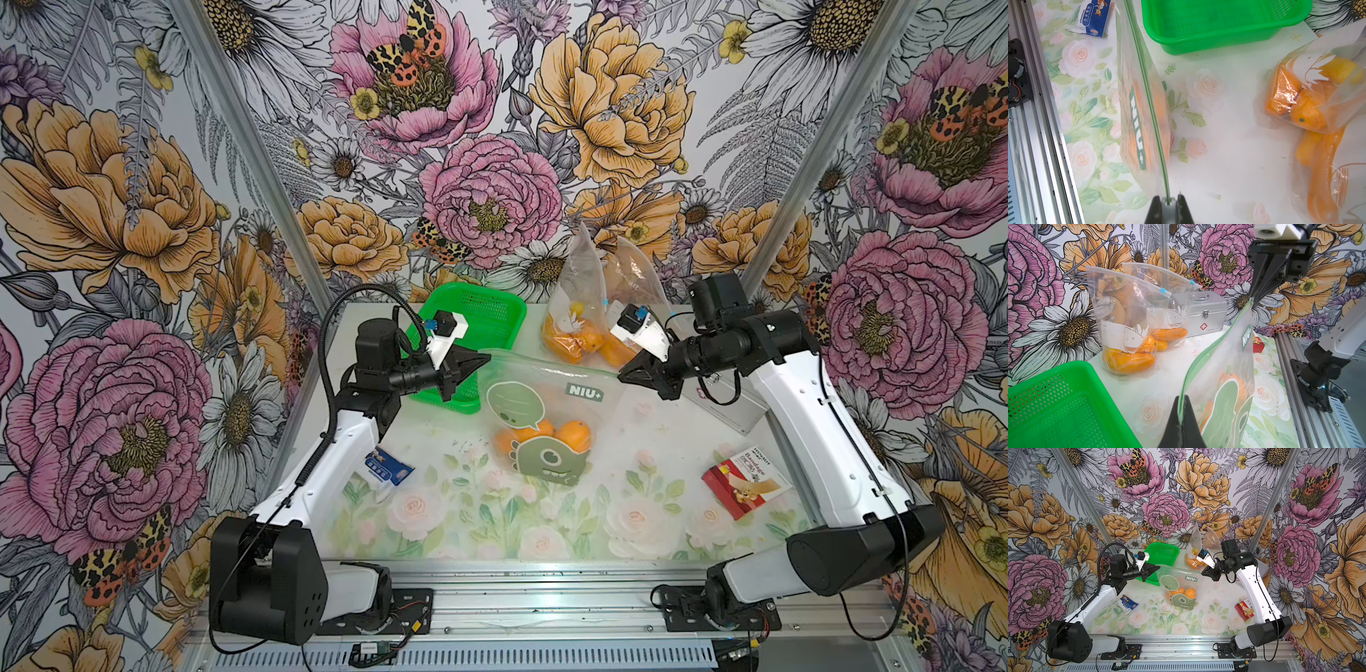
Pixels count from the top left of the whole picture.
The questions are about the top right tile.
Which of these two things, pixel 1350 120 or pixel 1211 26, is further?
pixel 1211 26

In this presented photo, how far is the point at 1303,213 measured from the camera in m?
0.377

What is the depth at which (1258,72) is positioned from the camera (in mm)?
454

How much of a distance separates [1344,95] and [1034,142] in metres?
0.597

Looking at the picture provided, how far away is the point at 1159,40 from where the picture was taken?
0.357 m

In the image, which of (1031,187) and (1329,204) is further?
(1031,187)

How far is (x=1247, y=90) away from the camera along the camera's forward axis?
44.0 centimetres

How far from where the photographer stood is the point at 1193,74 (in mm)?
443

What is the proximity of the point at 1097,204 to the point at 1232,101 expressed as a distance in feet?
1.227

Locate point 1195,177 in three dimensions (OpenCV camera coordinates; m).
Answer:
(0.017, 0.131, 0.381)

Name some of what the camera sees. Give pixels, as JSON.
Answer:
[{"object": "green zipper", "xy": [1144, 72]}]

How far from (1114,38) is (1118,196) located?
0.377m

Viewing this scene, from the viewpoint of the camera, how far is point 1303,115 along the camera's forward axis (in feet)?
1.108

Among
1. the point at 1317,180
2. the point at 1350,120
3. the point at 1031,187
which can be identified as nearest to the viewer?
the point at 1350,120

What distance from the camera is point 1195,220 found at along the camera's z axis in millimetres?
361

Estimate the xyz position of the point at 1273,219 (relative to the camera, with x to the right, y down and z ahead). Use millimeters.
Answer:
(168, 198, 370)

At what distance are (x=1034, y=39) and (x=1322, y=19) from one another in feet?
2.589

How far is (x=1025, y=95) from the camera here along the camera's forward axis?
0.395 m
